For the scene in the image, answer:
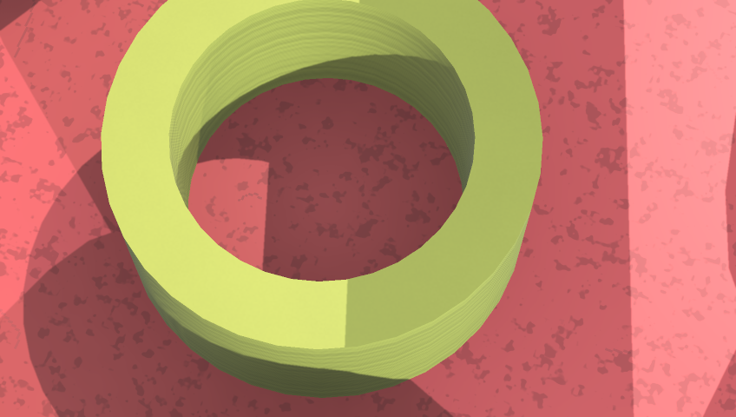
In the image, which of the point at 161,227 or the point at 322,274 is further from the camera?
the point at 322,274

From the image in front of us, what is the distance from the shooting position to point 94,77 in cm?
46.3

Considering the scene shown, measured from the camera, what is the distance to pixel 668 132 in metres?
0.46

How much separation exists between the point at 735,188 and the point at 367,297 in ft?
0.40

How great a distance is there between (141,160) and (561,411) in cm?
12.8

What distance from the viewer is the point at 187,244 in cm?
39.5

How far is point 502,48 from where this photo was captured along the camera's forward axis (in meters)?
0.41

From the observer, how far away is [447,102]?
433mm

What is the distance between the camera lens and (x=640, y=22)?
1.541 ft

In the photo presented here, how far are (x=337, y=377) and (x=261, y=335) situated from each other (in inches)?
1.30

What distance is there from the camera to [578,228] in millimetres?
448

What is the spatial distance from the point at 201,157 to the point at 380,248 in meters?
0.06

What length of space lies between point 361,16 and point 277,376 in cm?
9.6

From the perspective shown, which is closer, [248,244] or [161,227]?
[161,227]

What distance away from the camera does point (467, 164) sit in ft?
1.41

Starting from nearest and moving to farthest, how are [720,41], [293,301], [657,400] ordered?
[293,301]
[657,400]
[720,41]

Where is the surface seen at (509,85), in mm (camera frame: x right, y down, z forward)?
(35, -31, 410)

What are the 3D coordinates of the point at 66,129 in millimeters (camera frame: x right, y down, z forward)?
(-85, -22, 457)

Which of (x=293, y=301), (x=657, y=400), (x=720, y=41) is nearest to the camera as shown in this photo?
(x=293, y=301)

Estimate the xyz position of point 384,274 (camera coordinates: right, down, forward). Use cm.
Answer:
(0.4, 1.6, 39.2)

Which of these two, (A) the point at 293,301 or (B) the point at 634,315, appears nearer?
(A) the point at 293,301

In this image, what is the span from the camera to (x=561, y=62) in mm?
465

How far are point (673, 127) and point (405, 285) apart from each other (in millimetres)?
110
